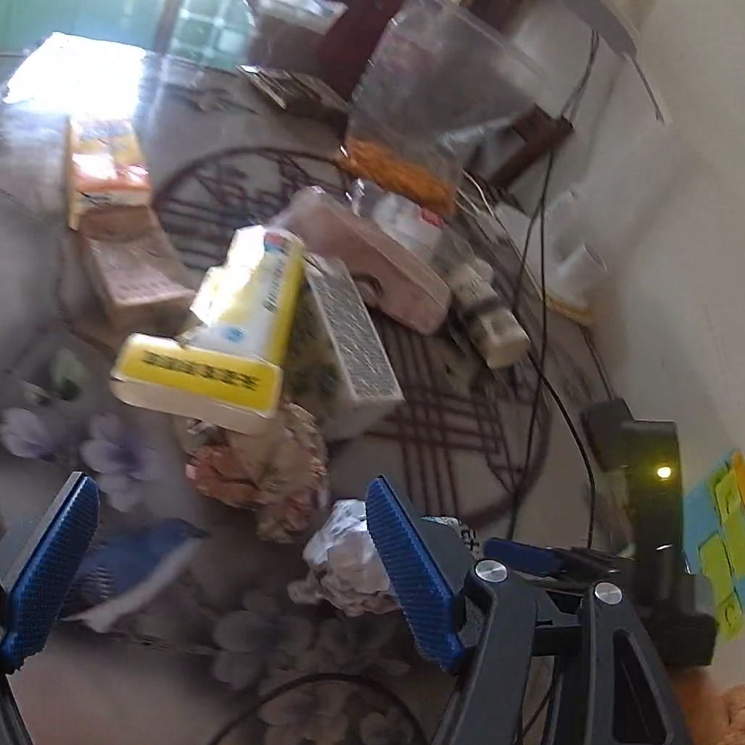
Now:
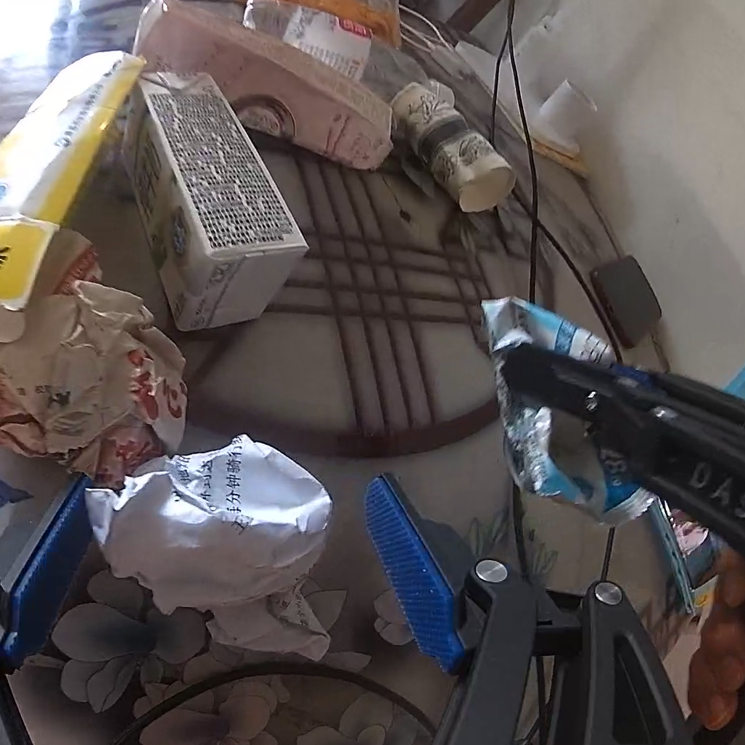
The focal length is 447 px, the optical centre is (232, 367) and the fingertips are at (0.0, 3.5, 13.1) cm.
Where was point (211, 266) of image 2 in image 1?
[351, 406]
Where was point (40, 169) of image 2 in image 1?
[262, 325]
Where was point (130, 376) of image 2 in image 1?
[310, 462]
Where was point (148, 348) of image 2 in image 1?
[316, 447]
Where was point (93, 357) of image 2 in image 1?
[298, 449]
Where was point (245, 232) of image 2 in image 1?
[372, 386]
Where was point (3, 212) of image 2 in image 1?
[245, 351]
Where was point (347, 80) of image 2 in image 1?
[424, 268]
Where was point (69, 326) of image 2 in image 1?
[286, 430]
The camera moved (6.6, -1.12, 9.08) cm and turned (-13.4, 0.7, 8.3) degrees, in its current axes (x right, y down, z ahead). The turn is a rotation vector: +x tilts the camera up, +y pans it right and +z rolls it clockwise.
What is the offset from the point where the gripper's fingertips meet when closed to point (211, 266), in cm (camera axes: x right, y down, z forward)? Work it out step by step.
In image 1: (351, 406)
Lens distortion: small
With the camera's turn undone = (351, 406) rotated by (13.4, -0.7, -8.3) degrees = (343, 284)
Shift in x = 343 - 211 = 132 px
Pixels from centre = 343 - 232 = 111 px
Depth = (focal length · move right - pixels from centre · move ahead) / shift = (447 · 6.6 - 111 · 9.08) / 132 = (2950.2 - 1007.88) / 132 = 1942.32 / 132 = 14.7 cm
Right of the camera = (x - centre x) · depth / focal length = (211 - 232) · 14.7 / 447 = -0.7 cm
Down from the camera = (y - centre y) · depth / focal length = (266 - 367) · 14.7 / 447 = -3.3 cm
Offset = (right, down, depth) - fingertips = (-0.7, -3.3, 14.7) - (0.0, 3.5, 13.1) = (-0.7, -6.8, 1.6) cm
If I closed now, would that point be between the fingertips? no
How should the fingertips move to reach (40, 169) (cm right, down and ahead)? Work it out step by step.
In image 1: (262, 325)
Lens distortion: too large to triangulate
Depth by eye ≈ 12.3 cm
Right of the camera ≈ -6.1 cm
Down from the camera ≈ -6.3 cm
Offset = (right, down, depth) - fingertips = (-6.1, -6.3, 12.3) - (0.0, 3.5, 13.1) = (-6.1, -9.8, -0.8) cm
If I closed now, would that point be between the fingertips? no
